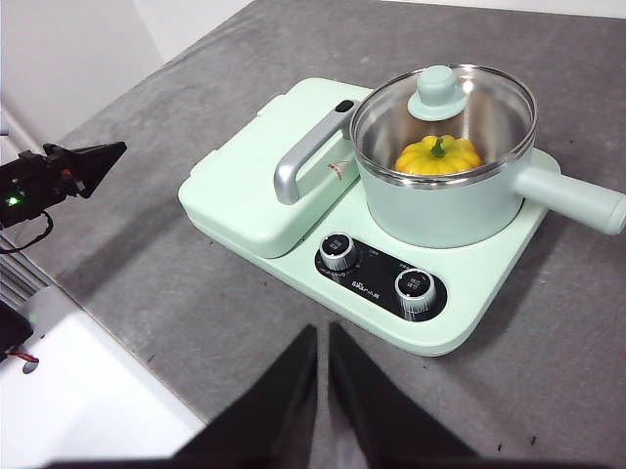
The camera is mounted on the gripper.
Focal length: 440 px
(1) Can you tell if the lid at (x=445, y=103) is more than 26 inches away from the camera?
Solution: no
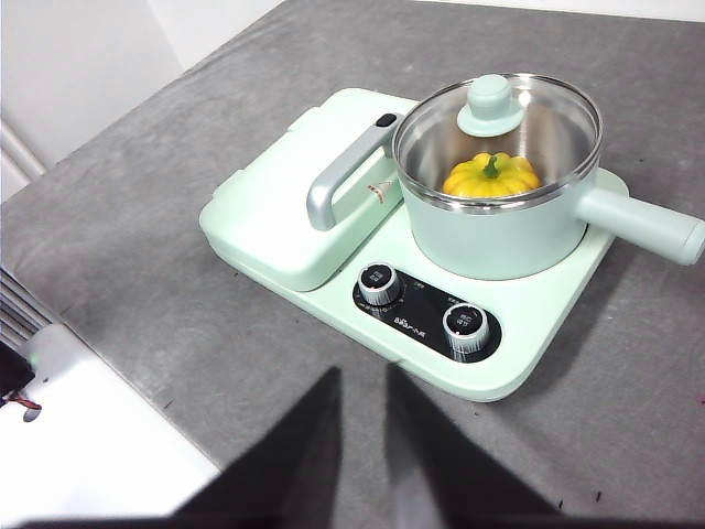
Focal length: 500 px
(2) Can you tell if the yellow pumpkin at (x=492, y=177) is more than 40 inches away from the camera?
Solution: no
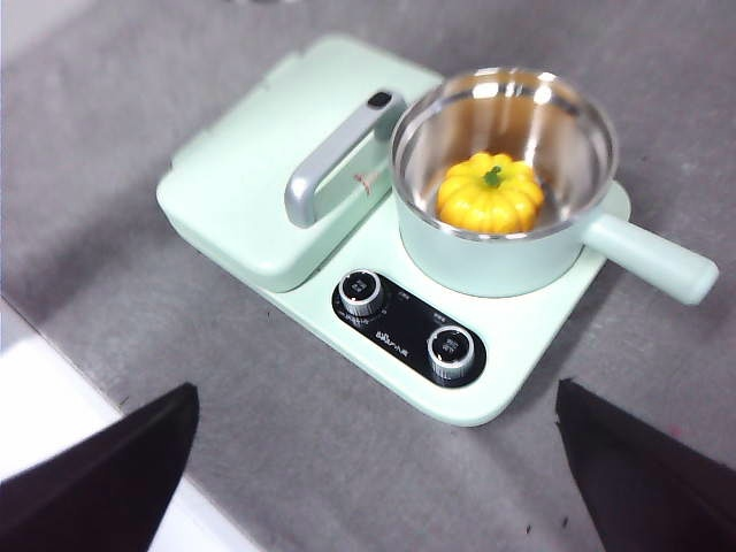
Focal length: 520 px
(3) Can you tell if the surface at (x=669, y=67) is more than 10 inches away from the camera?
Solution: yes
